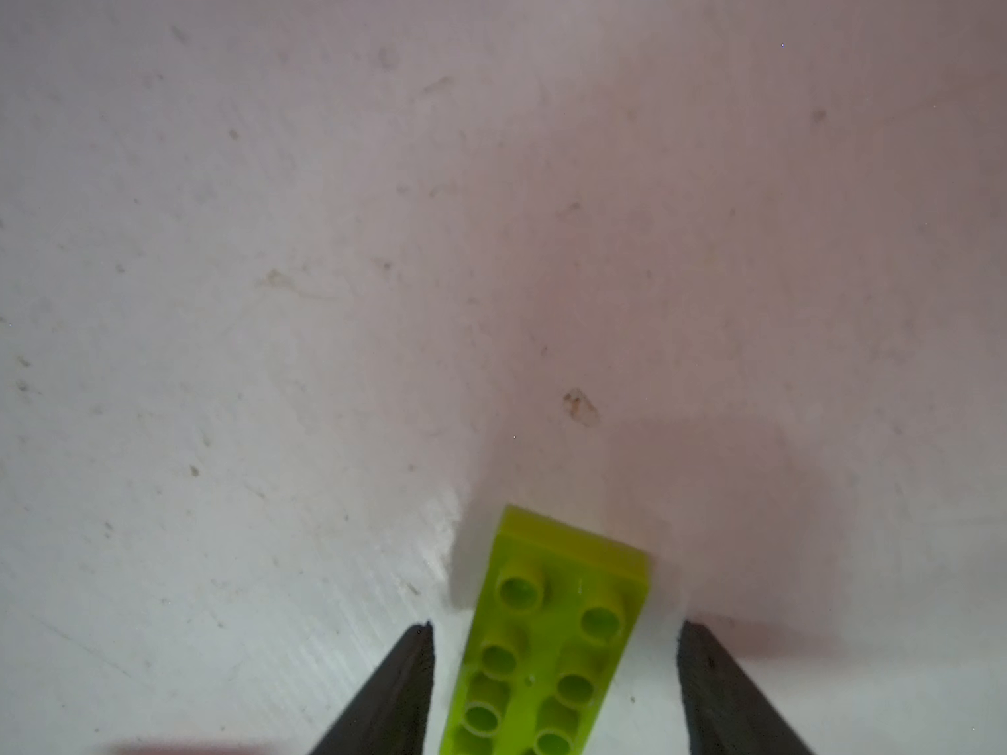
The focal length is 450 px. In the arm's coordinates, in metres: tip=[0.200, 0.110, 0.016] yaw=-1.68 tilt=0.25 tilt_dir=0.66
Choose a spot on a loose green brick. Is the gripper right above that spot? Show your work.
Loose green brick: pixel (554, 654)
Where the gripper would land: (547, 649)
Offset right in the picture ≈ 0.002 m
Offset up in the picture ≈ 0.002 m
Picture right, in the arm's axes = (cos(yaw), sin(yaw)) = (cos(-1.68), sin(-1.68)) = (-0.109, -0.994)
Picture up, in the arm's axes = (-sin(yaw), cos(yaw)) = (0.994, -0.109)
Move = offset right × picture right + offset up × picture up = 0.002 × (-0.109, -0.994) + 0.002 × (0.994, -0.109) = (0.002, -0.002) m
Goal = tip + move = (0.200, 0.110) + (0.002, -0.002) = (0.202, 0.108) m
Distance to move = √(0.002² + (-0.002)²) = 0.003 m
Lined up (within 0.02 m)? 0.003 < 0.02, so yes
